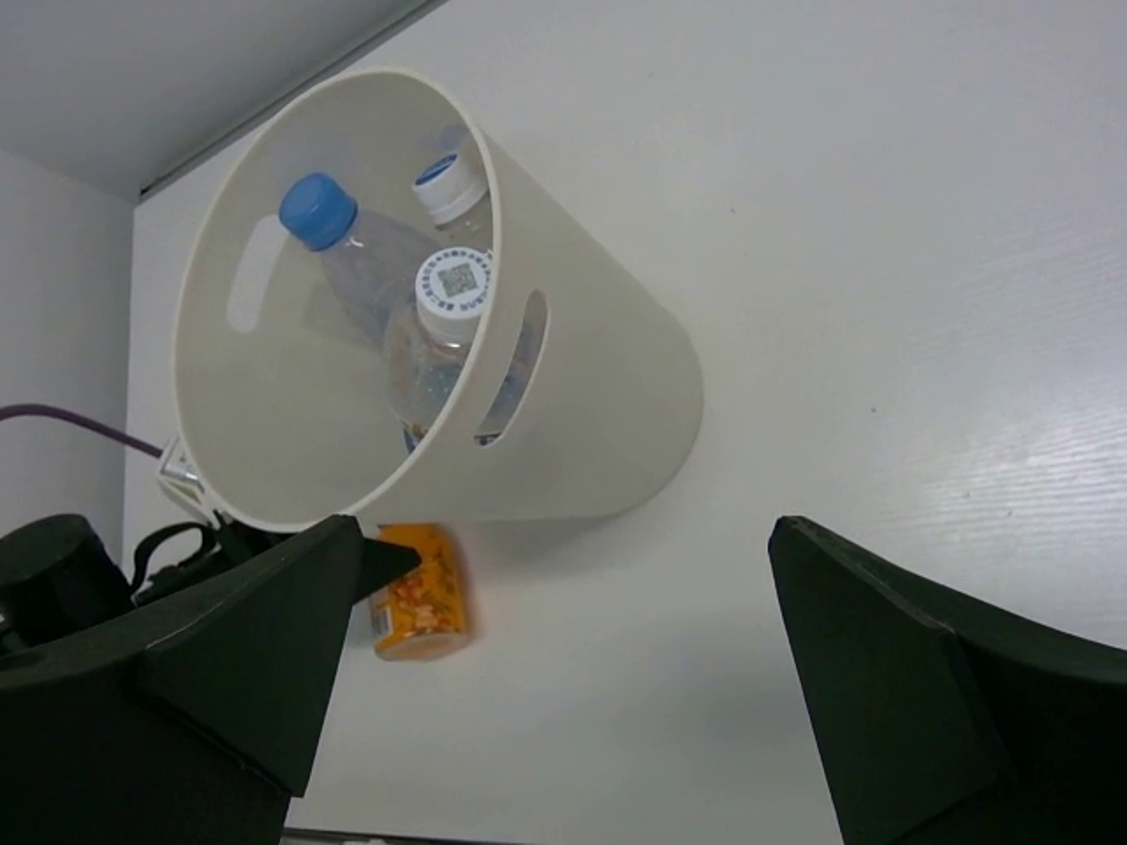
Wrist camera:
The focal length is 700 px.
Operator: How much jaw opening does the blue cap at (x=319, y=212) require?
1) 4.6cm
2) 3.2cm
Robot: 2
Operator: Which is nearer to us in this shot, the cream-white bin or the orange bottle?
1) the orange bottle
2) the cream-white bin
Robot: 2
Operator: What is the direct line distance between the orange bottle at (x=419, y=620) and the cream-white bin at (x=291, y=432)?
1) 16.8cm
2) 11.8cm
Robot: 1
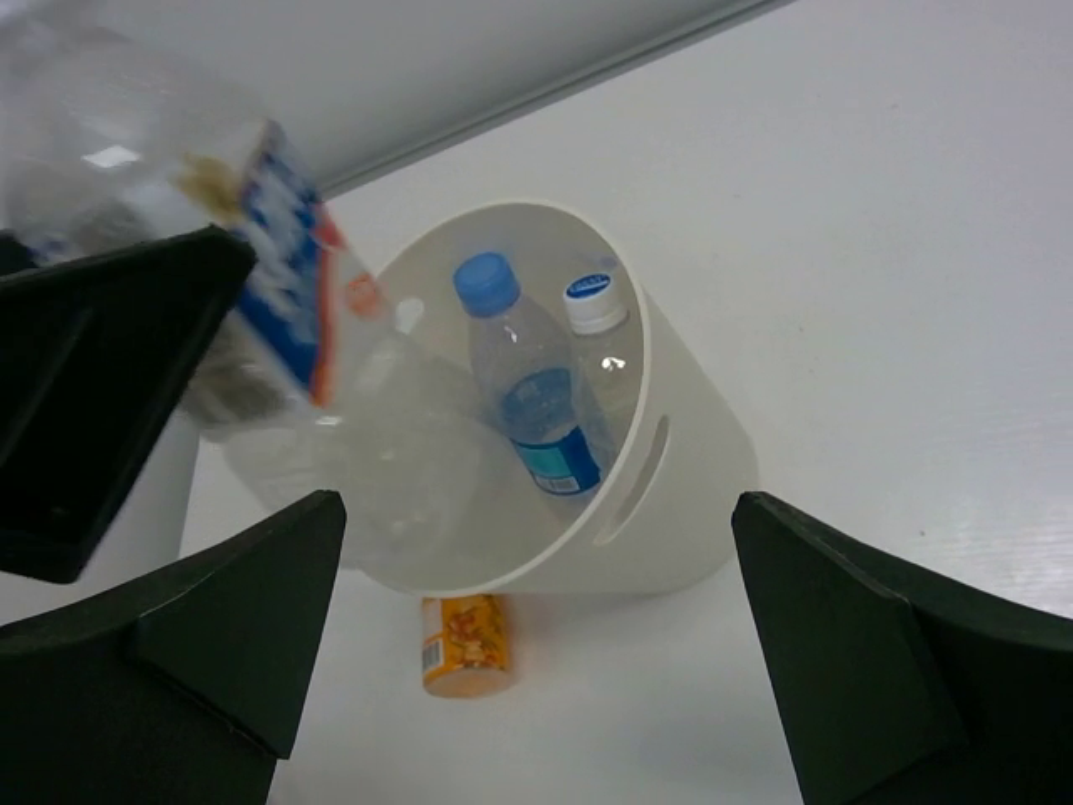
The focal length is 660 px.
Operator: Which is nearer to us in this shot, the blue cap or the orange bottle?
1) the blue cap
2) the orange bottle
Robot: 1
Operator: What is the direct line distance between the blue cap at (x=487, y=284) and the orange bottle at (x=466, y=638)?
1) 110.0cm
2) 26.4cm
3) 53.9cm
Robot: 2
